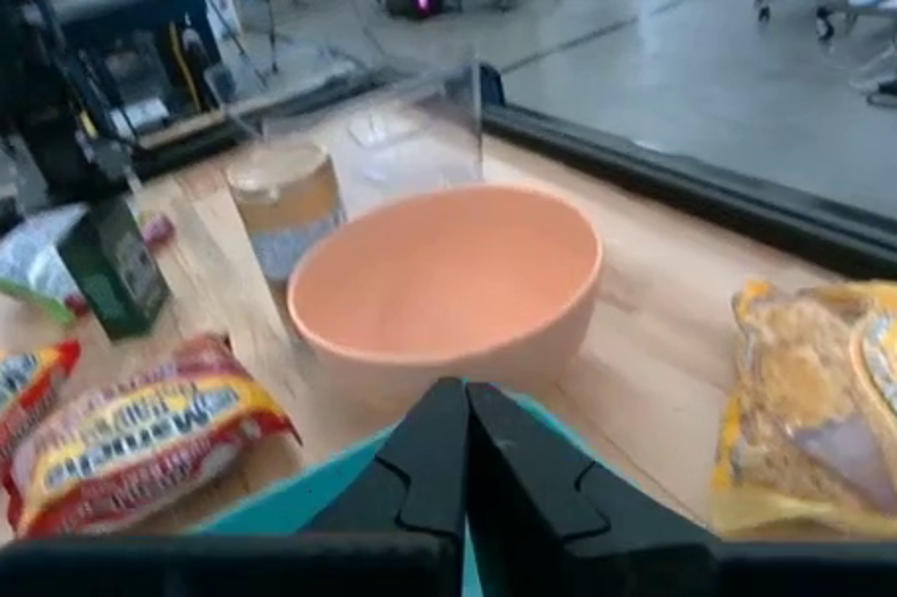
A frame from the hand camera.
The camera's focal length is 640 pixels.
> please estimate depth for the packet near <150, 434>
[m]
The depth of the packet near <150, 434> is 0.275 m.
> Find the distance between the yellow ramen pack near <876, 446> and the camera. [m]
The yellow ramen pack near <876, 446> has a depth from the camera of 0.219 m.
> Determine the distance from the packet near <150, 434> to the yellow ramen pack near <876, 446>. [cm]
The Euclidean distance from the packet near <150, 434> to the yellow ramen pack near <876, 446> measures 27.9 cm.
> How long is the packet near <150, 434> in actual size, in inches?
The longest side of the packet near <150, 434> is approximately 5.2 in.
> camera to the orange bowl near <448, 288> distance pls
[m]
In camera coordinates, the orange bowl near <448, 288> has a depth of 0.372 m.
